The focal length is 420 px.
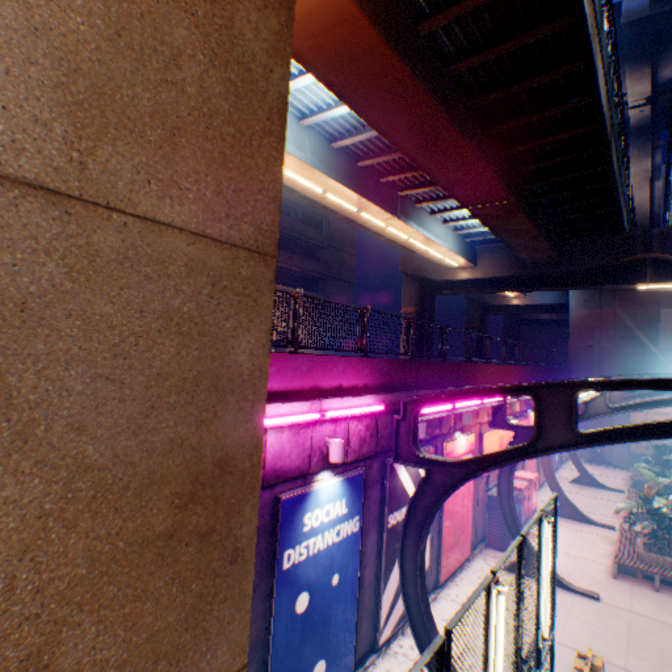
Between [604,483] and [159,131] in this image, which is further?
[604,483]

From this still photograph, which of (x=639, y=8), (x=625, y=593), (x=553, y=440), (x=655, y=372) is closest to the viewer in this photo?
(x=553, y=440)

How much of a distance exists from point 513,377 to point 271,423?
53.2 ft

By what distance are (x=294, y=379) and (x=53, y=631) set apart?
6.84m

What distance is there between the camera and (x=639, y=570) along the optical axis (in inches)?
560

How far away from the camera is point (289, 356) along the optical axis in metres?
7.83

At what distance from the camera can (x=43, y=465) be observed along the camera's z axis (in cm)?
109

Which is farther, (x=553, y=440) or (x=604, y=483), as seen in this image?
(x=604, y=483)

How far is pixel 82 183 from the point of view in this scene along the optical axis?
1127 millimetres

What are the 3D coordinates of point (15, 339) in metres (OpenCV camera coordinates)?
(-0.74, 0.01, 1.03)

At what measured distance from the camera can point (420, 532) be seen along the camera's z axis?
9.09 meters

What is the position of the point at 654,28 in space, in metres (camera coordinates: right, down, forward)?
(20.51, -19.82, 25.13)

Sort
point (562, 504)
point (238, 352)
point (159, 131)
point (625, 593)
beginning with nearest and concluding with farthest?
point (159, 131) → point (238, 352) → point (625, 593) → point (562, 504)

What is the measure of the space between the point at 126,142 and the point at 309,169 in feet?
50.1

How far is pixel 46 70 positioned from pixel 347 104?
37.9 feet

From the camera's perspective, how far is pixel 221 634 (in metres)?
1.51

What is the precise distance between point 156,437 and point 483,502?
58.3ft

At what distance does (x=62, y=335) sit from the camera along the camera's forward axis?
1.11m

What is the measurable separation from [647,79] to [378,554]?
37.9 metres

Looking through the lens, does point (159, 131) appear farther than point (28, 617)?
Yes

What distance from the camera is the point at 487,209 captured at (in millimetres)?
17850

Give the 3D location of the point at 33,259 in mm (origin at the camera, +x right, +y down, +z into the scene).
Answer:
(-720, -186, 1053)

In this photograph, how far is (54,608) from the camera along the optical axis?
3.66 feet
